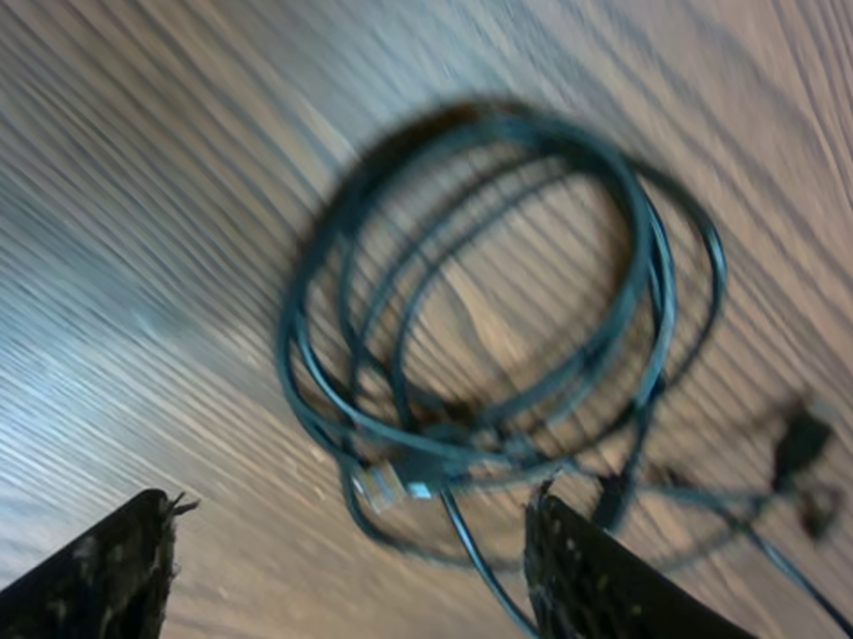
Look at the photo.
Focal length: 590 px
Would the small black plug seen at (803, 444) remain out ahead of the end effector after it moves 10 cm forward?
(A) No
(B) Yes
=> B
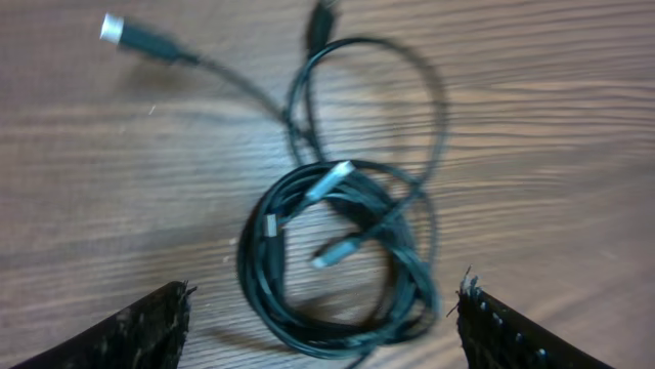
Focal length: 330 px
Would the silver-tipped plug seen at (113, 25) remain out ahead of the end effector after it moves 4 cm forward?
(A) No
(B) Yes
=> B
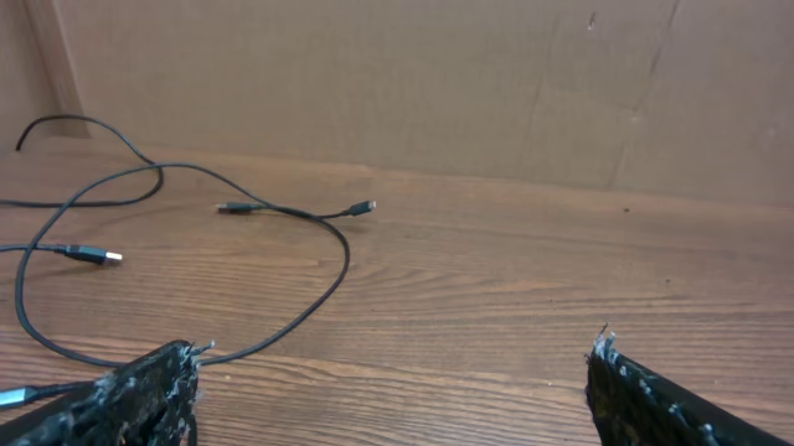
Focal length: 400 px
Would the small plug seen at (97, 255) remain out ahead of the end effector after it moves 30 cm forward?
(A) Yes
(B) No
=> B
